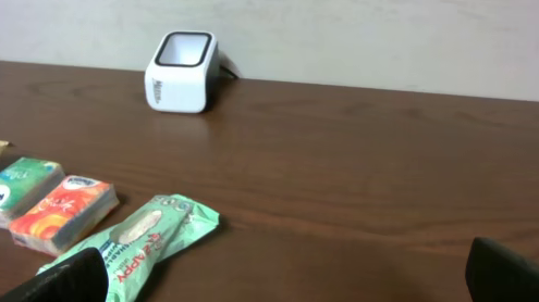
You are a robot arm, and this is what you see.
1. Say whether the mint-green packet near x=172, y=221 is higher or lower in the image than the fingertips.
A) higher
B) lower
A
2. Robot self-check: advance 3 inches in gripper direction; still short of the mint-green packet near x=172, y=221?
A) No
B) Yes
B
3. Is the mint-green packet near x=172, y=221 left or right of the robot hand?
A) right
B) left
B
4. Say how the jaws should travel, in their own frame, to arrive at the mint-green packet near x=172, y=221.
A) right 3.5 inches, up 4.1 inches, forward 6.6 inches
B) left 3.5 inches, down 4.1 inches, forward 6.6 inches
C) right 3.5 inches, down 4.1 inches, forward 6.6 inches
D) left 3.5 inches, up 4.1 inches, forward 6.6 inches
B
